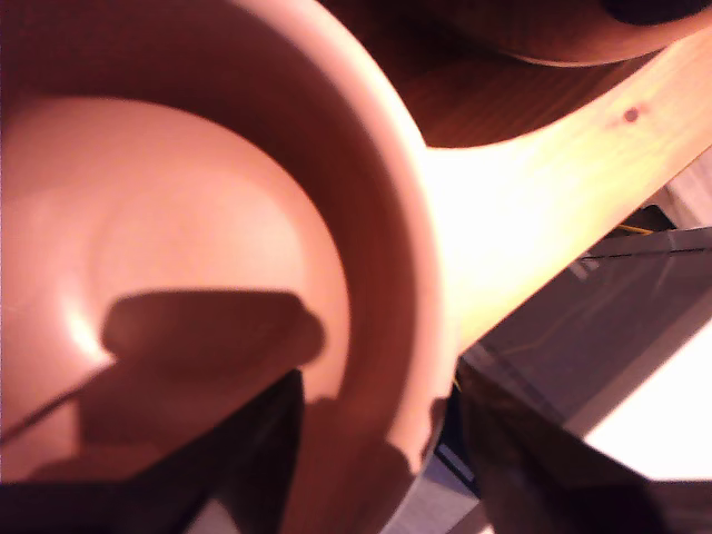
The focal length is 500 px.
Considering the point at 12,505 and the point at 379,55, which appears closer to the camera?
the point at 12,505

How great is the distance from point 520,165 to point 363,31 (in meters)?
0.093

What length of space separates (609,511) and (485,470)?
50 millimetres

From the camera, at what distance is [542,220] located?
23.9 cm

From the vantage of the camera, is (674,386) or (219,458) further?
(674,386)

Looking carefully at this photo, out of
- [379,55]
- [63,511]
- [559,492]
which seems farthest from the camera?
[379,55]

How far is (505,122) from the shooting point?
0.232 meters

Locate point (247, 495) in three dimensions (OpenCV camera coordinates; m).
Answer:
(-0.020, 0.041, 0.091)

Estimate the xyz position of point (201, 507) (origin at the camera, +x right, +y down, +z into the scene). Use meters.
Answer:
(-0.023, 0.036, 0.074)

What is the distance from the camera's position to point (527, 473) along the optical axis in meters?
0.087

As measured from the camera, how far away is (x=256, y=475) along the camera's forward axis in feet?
0.310

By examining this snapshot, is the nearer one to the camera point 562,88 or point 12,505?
point 12,505

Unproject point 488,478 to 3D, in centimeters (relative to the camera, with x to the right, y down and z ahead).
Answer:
(2.7, 4.6, 10.8)

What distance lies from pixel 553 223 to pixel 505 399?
0.153 metres

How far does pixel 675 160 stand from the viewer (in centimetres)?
24.1

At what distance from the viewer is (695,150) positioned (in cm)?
24.1

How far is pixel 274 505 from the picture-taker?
0.343ft

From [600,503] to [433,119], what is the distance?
0.191m

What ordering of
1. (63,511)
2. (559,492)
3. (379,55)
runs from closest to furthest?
(63,511) < (559,492) < (379,55)

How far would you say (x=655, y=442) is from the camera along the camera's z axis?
0.740 feet

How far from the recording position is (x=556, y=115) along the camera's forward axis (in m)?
0.234

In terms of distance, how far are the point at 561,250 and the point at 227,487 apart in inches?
7.95

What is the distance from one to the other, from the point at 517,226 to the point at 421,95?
0.076m
